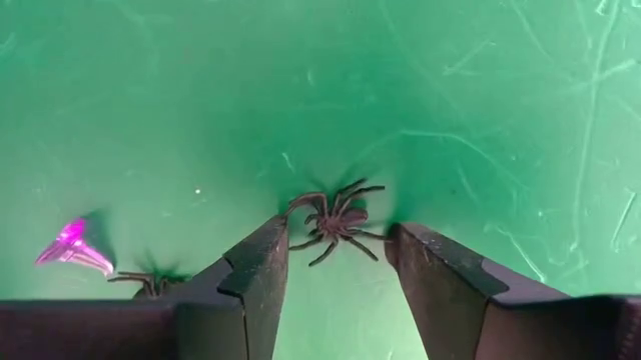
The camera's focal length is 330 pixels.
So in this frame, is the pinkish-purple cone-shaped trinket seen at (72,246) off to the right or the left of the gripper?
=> Left.
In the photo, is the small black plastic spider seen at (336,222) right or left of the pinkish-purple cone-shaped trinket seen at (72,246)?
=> Right.
